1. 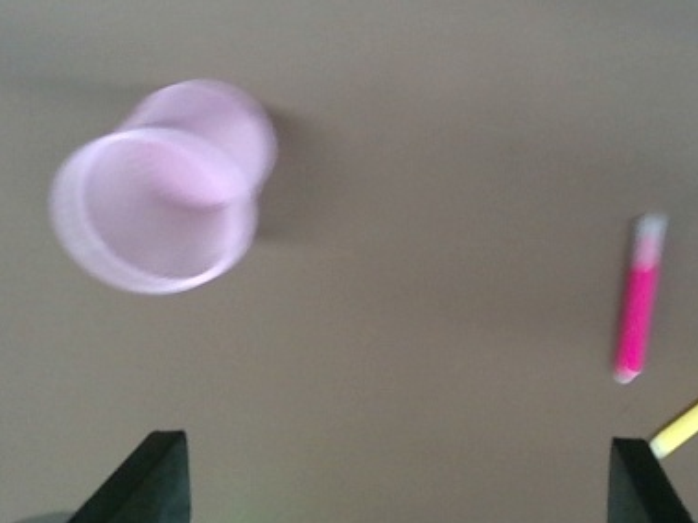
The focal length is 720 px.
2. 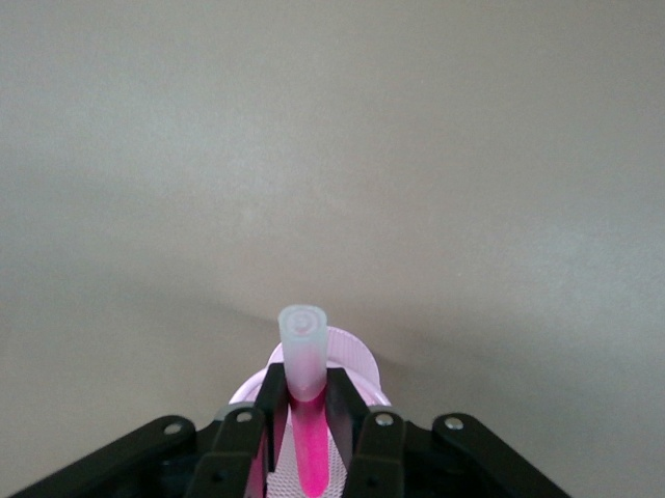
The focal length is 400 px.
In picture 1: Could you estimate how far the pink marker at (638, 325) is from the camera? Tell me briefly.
Looks like 19.4 in.
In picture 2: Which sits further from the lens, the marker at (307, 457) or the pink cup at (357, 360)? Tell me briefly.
The pink cup, I'd say.
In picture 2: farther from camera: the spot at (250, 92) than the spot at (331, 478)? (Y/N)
Y
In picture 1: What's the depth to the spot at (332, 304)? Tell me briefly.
About 20.0 in from the camera.
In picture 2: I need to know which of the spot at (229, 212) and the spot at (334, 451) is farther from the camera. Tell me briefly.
The spot at (229, 212) is the more distant one.
